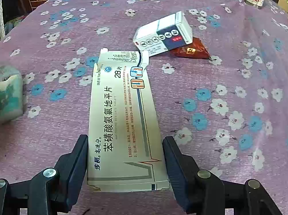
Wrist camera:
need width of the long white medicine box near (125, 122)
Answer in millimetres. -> ~50 mm
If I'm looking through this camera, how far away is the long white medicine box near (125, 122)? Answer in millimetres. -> ~125 mm
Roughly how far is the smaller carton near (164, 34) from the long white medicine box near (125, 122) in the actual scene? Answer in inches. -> ~5.7 in
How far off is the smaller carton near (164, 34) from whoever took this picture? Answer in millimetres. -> ~218 mm
